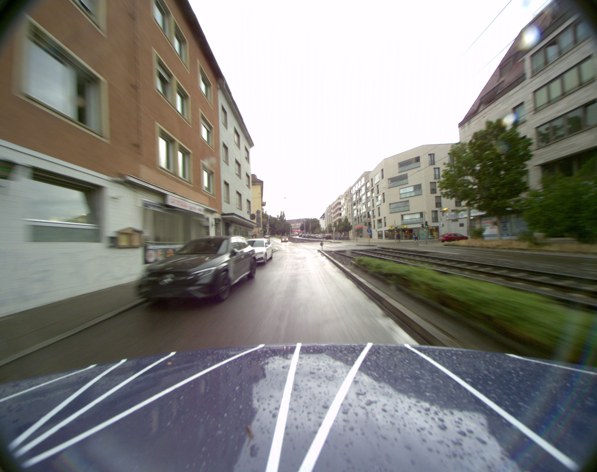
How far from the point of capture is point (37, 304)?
15.3 feet

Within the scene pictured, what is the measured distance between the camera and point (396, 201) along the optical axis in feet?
153

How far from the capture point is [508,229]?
69.8 feet

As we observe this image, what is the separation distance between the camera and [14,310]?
14.0 feet

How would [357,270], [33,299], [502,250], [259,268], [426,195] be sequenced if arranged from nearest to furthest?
[33,299] → [357,270] → [259,268] → [502,250] → [426,195]

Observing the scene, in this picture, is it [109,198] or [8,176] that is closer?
[8,176]

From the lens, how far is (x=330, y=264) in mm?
11603

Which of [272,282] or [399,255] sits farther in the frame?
[399,255]

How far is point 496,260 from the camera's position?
10650 mm

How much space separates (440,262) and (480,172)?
11941mm

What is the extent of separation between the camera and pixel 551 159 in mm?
16854

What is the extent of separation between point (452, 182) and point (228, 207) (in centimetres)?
1999

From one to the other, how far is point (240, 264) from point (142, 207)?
4.65 metres

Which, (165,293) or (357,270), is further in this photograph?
(357,270)

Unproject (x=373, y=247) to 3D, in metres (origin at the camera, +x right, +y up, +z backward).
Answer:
(8.05, -0.98, -22.72)

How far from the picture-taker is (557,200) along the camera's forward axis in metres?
12.4

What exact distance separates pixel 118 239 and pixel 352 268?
27.8 feet

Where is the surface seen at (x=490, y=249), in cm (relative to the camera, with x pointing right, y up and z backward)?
(1526, -85, -1675)

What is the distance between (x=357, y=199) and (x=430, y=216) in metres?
33.5

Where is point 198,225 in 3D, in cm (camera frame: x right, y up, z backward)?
(-585, 71, -1214)

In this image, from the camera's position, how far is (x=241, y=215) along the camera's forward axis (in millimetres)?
20923

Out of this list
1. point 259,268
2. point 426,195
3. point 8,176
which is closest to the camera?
point 8,176

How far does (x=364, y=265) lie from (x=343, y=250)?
45.6 feet
